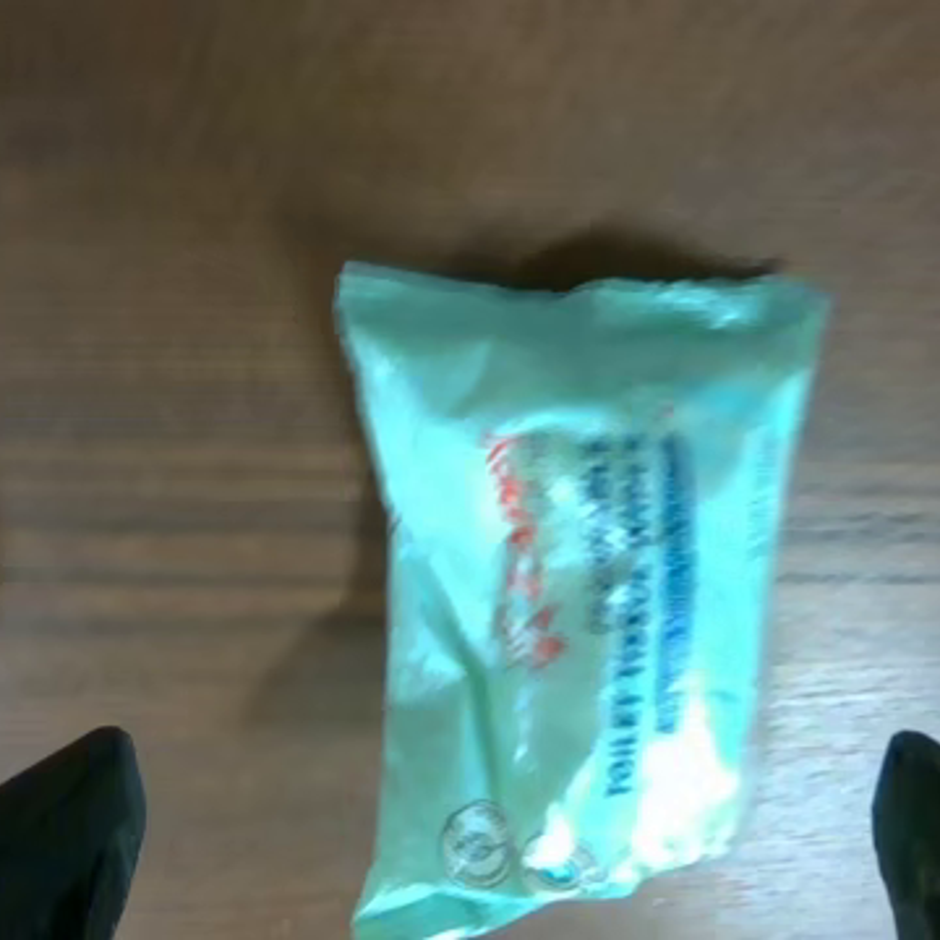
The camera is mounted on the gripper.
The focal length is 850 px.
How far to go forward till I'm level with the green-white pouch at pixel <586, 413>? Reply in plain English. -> Projected onto the approach axis, the distance from the fingertips to the green-white pouch at pixel <586, 413> comes to 5.1 centimetres.
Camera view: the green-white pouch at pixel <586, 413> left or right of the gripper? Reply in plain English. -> From the hand's current position, the green-white pouch at pixel <586, 413> is to the right.
